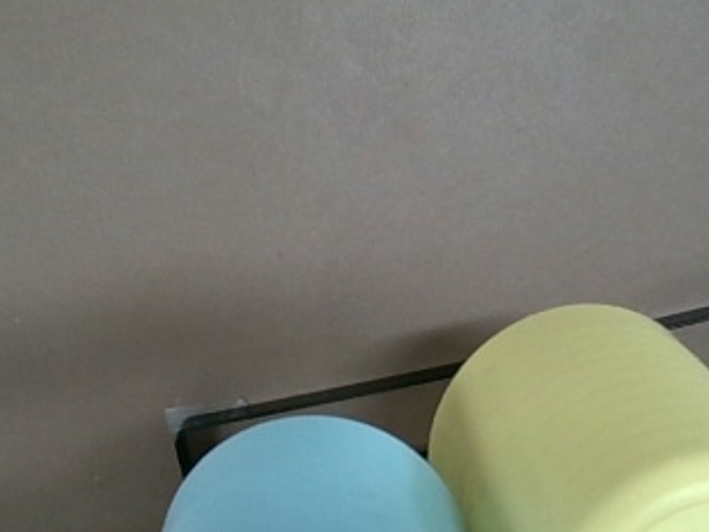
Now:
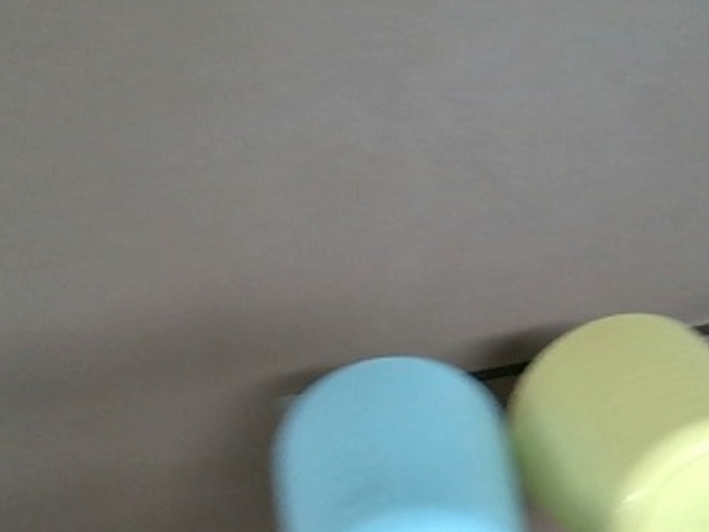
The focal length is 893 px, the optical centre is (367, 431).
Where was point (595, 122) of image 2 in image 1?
[539, 68]
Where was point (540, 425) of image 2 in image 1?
[473, 452]
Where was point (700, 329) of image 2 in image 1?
[667, 321]
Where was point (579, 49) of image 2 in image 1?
out of view
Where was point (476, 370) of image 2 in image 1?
[401, 372]
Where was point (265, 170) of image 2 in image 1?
[133, 130]
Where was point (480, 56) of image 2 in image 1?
out of view
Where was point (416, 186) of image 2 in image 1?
[322, 149]
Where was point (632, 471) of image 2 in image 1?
[580, 529]
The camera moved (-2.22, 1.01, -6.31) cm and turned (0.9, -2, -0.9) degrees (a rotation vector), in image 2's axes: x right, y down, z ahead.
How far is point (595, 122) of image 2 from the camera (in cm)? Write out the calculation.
In image 1: (539, 68)
Lens distortion: small
Without the rotation = (539, 68) rotated by (-0.9, 2, 0.9) degrees = (576, 85)
Shift in y = 85 − 122 = -37 px
Pixels from centre = 85 − 431 = -346 px
Depth = (focal length × move down − pixels from centre × move ahead) / shift = (893 × 1.01 − (-346) × (-6.31)) / (-37) = (901.93 − 2183.26) / (-37) = -1281.33 / (-37) = 34.6 cm
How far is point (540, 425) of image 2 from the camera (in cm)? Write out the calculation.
In image 1: (473, 452)
Lens distortion: small
Without the rotation = (473, 452) rotated by (-0.9, 2, 0.9) degrees = (504, 468)
Shift in y = 468 − 425 = 43 px
Pixels from centre = 468 − 431 = 37 px
Depth = (focal length × move down − pixels from centre × move ahead) / shift = (893 × 1.01 − 37 × (-6.31)) / 43 = (901.93 − (-233.47)) / 43 = 1135.4 / 43 = 26.4 cm
